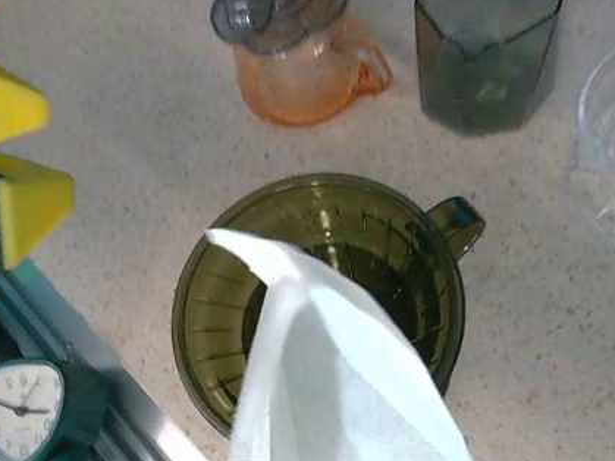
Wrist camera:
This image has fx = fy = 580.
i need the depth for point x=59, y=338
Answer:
Judging by eye, point x=59, y=338 is 43.6 centimetres from the camera.
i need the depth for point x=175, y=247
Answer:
Judging by eye, point x=175, y=247 is 44.1 centimetres from the camera.
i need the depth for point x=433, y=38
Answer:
Judging by eye, point x=433, y=38 is 35.3 centimetres from the camera.
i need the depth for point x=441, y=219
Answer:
Judging by eye, point x=441, y=219 is 21.6 centimetres from the camera.
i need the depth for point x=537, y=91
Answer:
Judging by eye, point x=537, y=91 is 42.0 centimetres from the camera.
